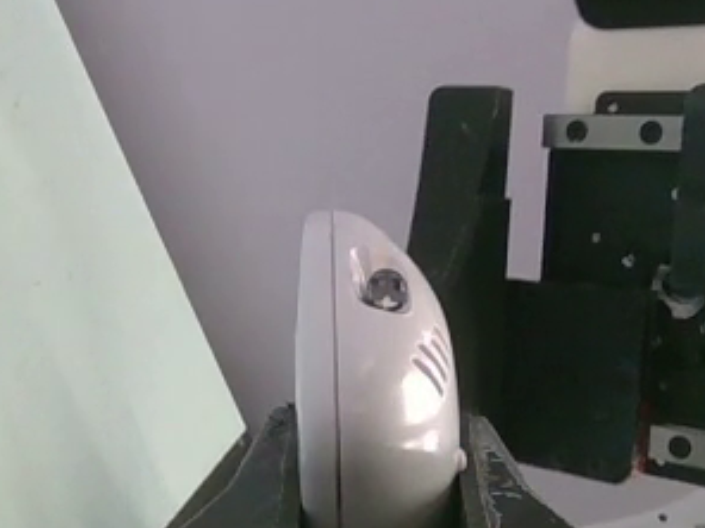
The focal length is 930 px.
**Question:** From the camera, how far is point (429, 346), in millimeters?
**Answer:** Around 113 mm.

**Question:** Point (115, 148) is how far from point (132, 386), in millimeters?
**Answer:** Around 218 mm.

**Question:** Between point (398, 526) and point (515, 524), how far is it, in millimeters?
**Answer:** Around 15 mm.

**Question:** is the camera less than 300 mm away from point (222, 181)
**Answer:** Nope.

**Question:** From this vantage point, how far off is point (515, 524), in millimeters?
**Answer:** Around 97 mm.

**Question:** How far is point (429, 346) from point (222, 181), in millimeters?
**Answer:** Around 728 mm.

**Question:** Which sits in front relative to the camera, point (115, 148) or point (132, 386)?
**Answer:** Point (132, 386).

